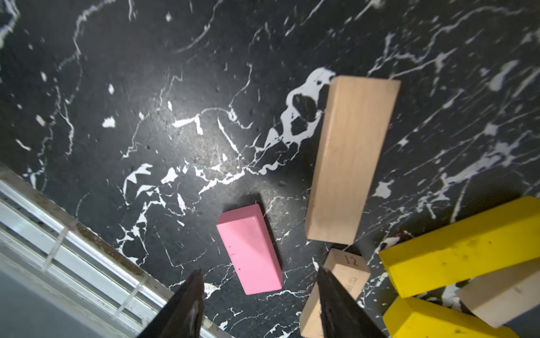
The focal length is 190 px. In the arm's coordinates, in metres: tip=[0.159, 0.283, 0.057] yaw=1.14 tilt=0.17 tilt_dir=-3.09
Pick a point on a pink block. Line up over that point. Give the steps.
Pink block: pixel (249, 249)
Going straight down, the gripper lands at: (267, 236)
Offset right in the image ≈ -0.011 m
Offset up in the image ≈ -0.009 m
Image right, in the arm's axes = (cos(yaw), sin(yaw)) = (cos(1.14), sin(1.14)) = (0.418, 0.909)
Image up, in the arm's axes = (-sin(yaw), cos(yaw)) = (-0.909, 0.418)
Move = offset right * image right + offset up * image up = -0.011 * (0.418, 0.909) + (-0.009) * (-0.909, 0.418) = (0.004, -0.014) m
New position = tip + move = (0.159, 0.283) + (0.004, -0.014) = (0.163, 0.269) m
Distance to move = sqrt(0.004^2 + (-0.014)^2) = 0.015 m
Already lined up (within 0.02 m)? 0.015 < 0.02, so yes
